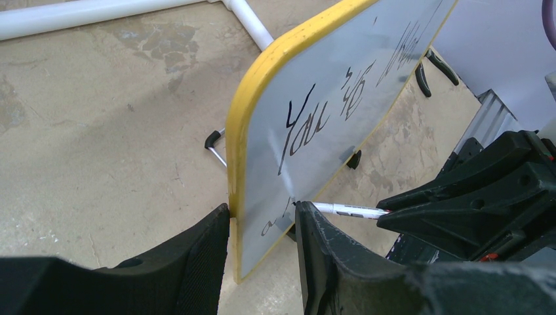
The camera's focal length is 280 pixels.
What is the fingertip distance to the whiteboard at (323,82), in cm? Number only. 6.8
